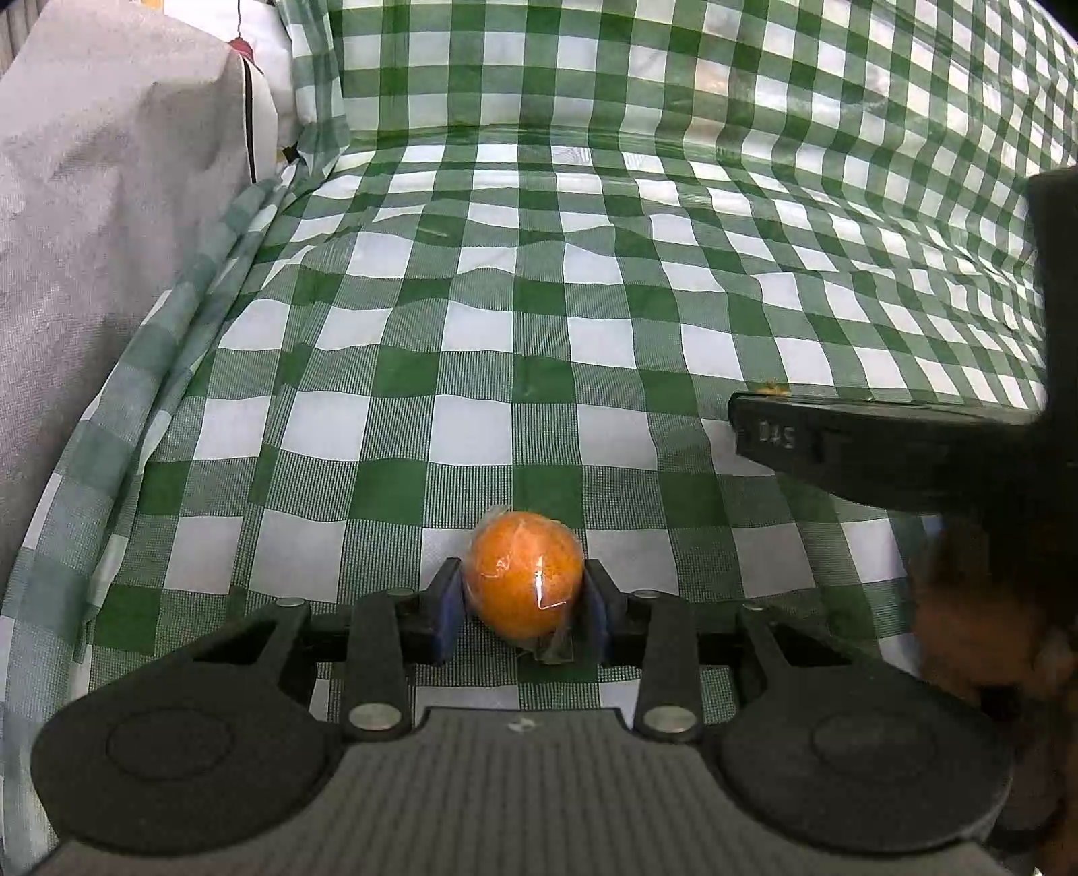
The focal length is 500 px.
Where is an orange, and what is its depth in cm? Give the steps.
Position in the image: (525, 564)
Edges: (499, 634), (543, 517)
Size in pixels = sqrt((543 - 499)^2 + (634 - 517)^2) = 125 px
Actual size ≈ 3.6 cm
Distance = focal length * actual size / size in pixels = 500 * 3.6 / 125 = 14.4 cm
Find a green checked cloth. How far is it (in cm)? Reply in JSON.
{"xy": [544, 229], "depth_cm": 29.7}
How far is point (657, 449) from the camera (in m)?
0.213
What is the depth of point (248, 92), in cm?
23.3
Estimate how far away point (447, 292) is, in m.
0.249
